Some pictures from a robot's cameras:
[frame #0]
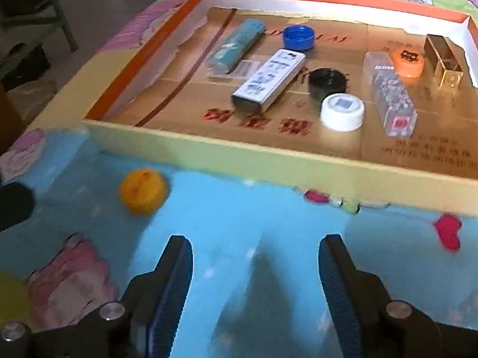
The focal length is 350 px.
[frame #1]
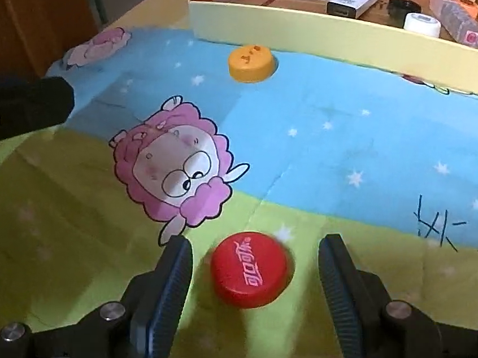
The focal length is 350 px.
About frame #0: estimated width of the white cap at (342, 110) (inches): 1.2
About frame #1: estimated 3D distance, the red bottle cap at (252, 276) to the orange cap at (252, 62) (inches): 5.4
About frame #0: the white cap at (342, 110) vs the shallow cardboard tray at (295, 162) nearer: shallow cardboard tray
